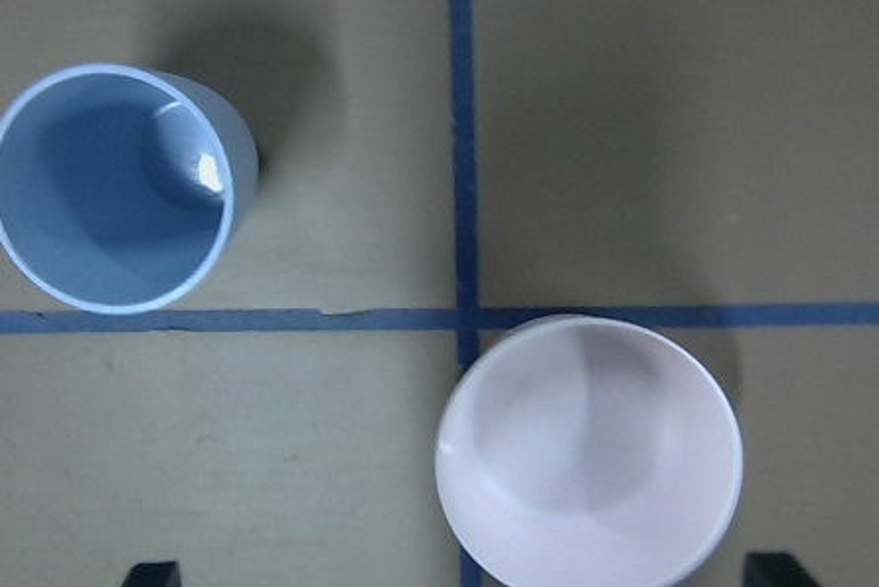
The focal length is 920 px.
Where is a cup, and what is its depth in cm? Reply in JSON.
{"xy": [123, 167], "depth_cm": 40.4}
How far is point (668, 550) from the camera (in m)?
0.39
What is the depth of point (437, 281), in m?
0.42
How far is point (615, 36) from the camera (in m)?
0.39
